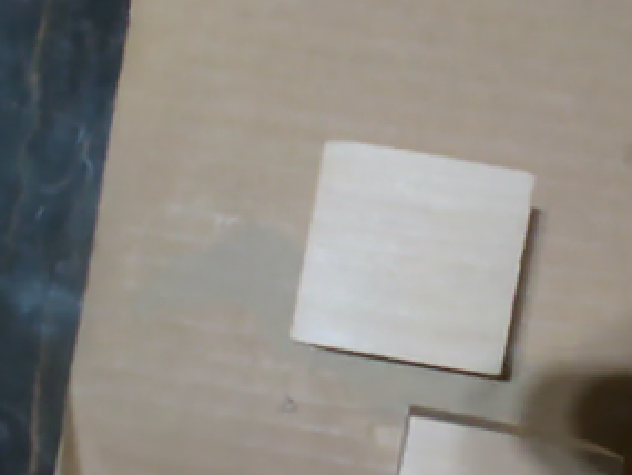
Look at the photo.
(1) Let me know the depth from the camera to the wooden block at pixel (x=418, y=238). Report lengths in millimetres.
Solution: I'd estimate 232 mm.
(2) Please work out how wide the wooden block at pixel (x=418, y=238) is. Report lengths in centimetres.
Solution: I'd put it at 4.9 cm.
